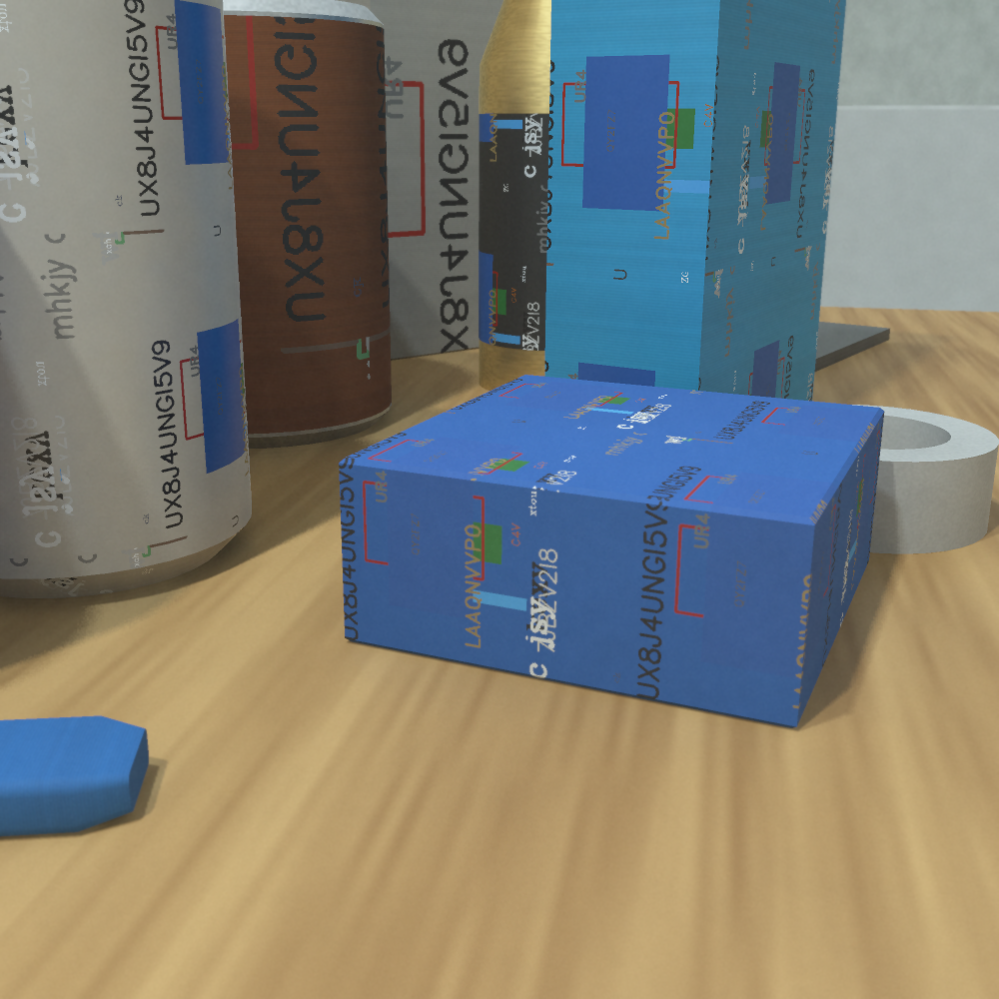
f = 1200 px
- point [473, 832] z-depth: 5.7 in.
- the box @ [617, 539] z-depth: 6.8 in.
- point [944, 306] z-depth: 64.1 in.
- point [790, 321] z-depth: 12.4 in.
